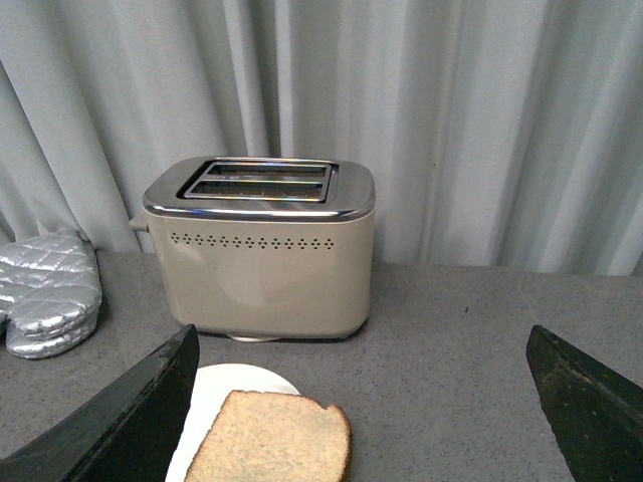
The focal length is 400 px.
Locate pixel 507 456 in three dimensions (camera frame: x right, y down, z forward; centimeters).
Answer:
(16.8, 19.1, 35.9)

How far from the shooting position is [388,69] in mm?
509

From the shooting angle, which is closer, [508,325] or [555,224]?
[508,325]

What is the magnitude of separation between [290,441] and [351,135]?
1.386 feet

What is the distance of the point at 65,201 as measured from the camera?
632 millimetres

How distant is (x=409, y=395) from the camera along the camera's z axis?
418 mm

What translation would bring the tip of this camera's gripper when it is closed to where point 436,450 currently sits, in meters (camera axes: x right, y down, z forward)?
(0.097, 0.166, 0.265)

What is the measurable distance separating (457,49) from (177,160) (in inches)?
16.14

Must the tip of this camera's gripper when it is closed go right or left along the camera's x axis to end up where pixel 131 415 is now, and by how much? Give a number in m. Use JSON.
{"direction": "left", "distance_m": 0.041}

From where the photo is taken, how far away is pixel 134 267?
635 millimetres

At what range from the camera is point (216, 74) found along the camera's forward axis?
540 millimetres

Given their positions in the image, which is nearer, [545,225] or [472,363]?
[472,363]

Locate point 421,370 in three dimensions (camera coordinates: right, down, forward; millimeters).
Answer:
(111, 139, 447)

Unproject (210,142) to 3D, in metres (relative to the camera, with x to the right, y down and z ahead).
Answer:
(-0.158, -0.147, 0.564)

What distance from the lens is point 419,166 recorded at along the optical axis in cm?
59.0

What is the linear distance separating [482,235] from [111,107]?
1.933ft

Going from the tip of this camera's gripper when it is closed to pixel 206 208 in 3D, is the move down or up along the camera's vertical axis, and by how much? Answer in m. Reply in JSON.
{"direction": "up", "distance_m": 0.060}

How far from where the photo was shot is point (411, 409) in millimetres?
404

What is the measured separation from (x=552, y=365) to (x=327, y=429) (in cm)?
29.5

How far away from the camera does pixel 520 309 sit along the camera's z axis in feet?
1.75

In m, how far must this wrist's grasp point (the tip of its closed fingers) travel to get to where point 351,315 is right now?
0.37

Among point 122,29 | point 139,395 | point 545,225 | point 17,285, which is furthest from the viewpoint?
point 545,225

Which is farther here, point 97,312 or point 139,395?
point 97,312

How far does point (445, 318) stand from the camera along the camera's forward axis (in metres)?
0.52

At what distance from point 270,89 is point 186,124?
0.411 ft

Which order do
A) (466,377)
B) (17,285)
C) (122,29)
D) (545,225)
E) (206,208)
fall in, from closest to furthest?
(206,208)
(466,377)
(122,29)
(17,285)
(545,225)

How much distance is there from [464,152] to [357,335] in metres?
0.30
